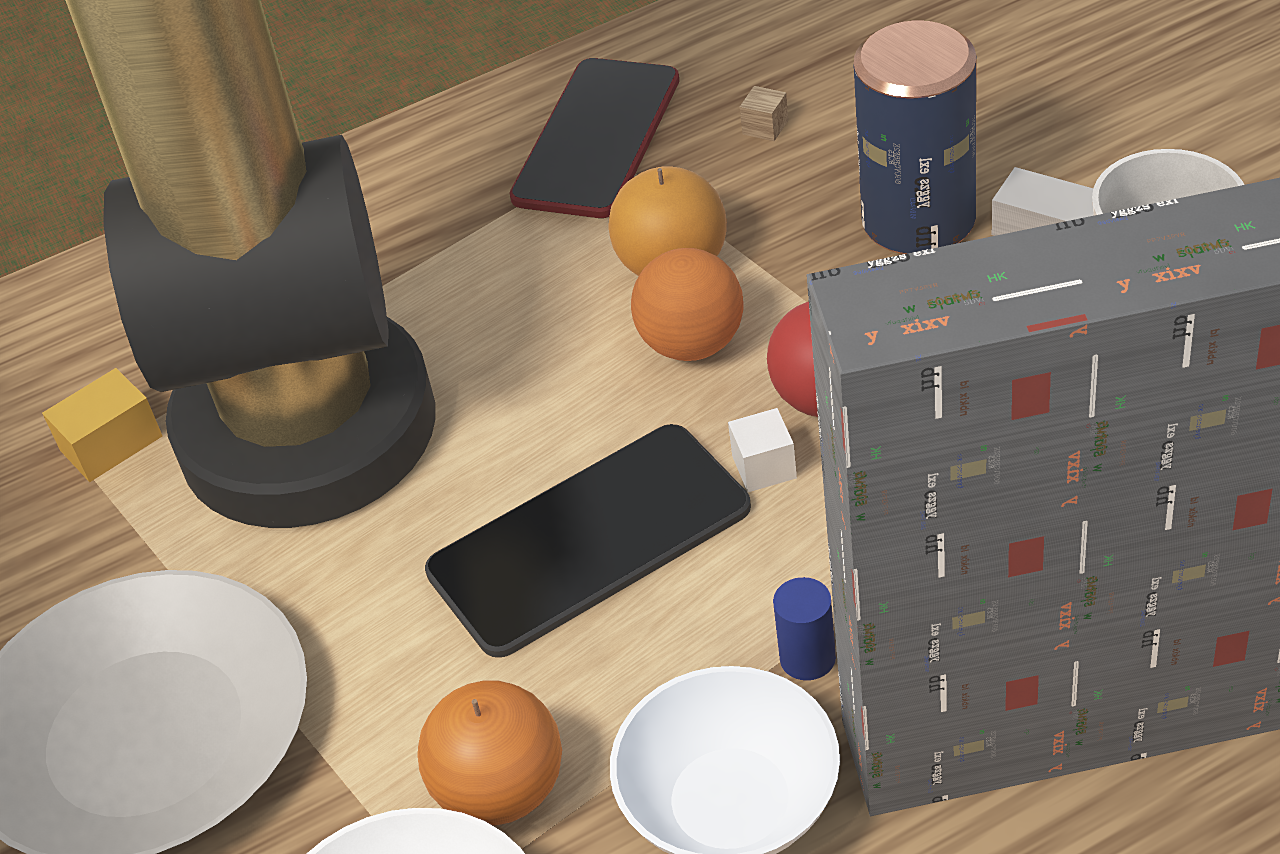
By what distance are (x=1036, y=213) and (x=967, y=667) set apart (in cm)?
37.7

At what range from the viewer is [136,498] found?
112.1 centimetres

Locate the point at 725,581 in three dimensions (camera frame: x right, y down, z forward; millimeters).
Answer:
(43, 78, 1034)

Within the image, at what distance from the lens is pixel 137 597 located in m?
1.048

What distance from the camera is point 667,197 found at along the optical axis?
114.6cm

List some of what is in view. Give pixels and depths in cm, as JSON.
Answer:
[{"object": "plate", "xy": [143, 713], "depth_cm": 101.5}, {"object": "block", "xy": [764, 113], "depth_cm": 125.2}]

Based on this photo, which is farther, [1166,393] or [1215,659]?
[1215,659]

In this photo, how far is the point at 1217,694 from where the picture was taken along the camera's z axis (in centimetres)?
90.7

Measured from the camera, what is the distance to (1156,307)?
72.5 cm

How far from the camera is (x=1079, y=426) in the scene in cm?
76.3

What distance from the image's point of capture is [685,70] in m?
1.324

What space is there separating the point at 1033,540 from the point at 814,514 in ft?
0.846

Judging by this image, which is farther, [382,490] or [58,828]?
[382,490]

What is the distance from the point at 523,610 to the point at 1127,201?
1.234 ft

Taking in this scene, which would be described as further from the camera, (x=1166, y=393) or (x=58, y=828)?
(x=58, y=828)

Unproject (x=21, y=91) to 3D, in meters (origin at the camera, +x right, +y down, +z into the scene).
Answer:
(-0.788, -0.428, 2.615)

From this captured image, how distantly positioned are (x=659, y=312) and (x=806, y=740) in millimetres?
269

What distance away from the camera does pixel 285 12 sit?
2666mm
